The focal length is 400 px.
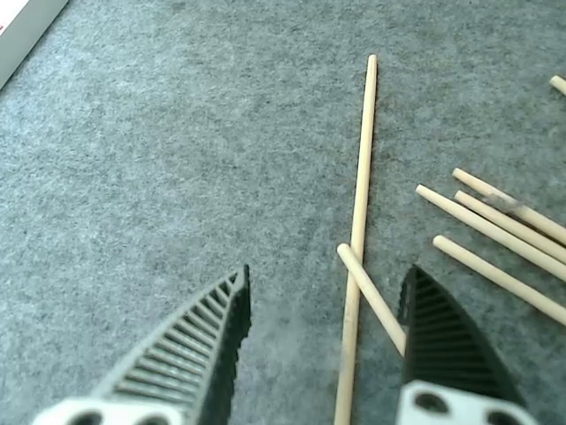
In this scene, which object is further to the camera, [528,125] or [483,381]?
[528,125]

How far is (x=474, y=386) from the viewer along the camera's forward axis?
0.254ft

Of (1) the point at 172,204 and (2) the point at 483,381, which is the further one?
(1) the point at 172,204

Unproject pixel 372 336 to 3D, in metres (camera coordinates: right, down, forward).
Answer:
(0.037, 0.050, 0.161)

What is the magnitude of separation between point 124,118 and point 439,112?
0.173 metres

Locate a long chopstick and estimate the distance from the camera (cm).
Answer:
(358, 213), 18.2 cm

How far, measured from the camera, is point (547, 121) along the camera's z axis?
0.629 ft

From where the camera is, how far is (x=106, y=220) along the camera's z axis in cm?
20.3

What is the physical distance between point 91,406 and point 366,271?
124mm

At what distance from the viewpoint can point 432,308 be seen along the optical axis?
0.104m

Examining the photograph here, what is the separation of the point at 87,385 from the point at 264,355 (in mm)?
77

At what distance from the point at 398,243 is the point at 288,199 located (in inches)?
2.15

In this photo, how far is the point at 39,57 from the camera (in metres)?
0.265

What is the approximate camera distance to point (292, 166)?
7.93 inches

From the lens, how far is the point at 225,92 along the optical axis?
22.9cm

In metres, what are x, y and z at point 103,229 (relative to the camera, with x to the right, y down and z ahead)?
(-0.089, 0.009, 0.201)

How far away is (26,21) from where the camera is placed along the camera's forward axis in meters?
0.259

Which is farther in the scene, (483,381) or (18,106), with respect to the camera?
(18,106)
